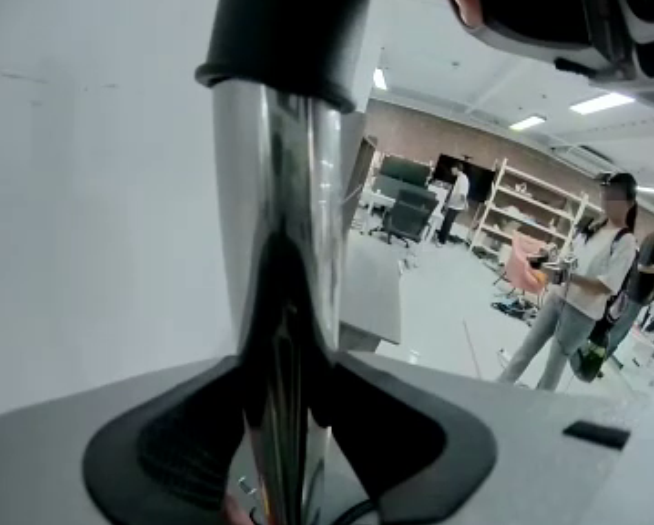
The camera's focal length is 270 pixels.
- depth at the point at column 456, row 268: 16 feet
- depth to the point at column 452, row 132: 18 feet
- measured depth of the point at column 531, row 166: 18 feet
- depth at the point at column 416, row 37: 9 feet
